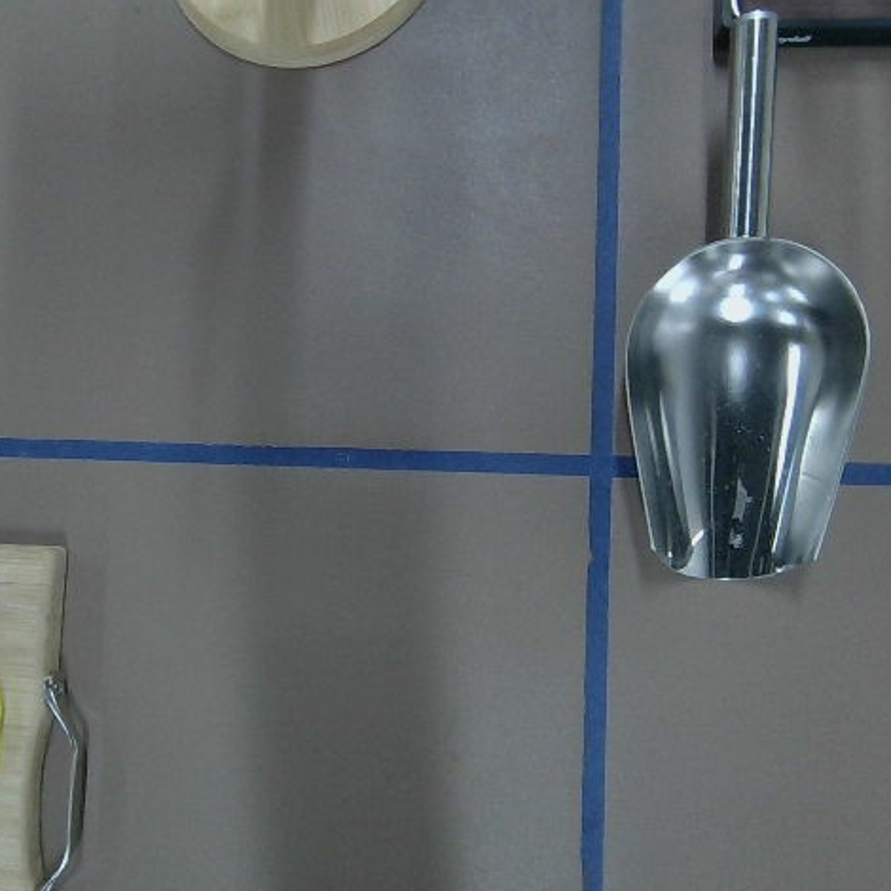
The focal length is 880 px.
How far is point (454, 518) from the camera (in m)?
0.417
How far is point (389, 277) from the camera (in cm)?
43.2
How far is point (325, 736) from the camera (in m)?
0.416
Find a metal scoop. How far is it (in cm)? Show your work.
Position in the image: (745, 342)
Edge pixels: (647, 294), (855, 294)
Apparent size = 855 − 647 = 208 px
True size ≈ 8.1 cm
Depth = focal length × true size / apparent size = 880 × 8.1 / 208 = 34.3 cm
